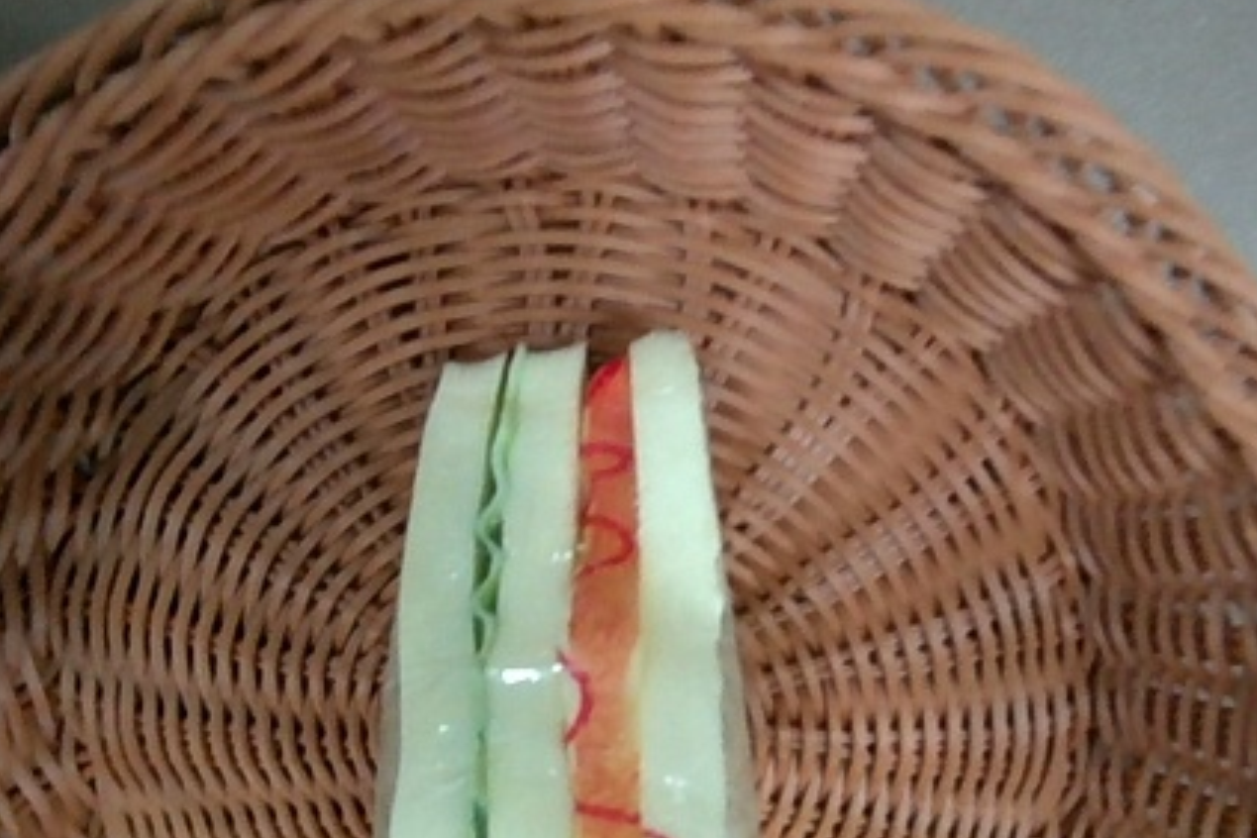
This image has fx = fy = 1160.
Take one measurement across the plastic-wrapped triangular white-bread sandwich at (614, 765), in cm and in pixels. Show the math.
Physical size ≈ 5.3 cm
Edges: (387, 760), (746, 768)
Size in the image = √((746 − 387)² + (768 − 760)²) = 359 px
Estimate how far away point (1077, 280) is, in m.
0.184
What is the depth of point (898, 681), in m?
0.231
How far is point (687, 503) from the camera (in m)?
0.181
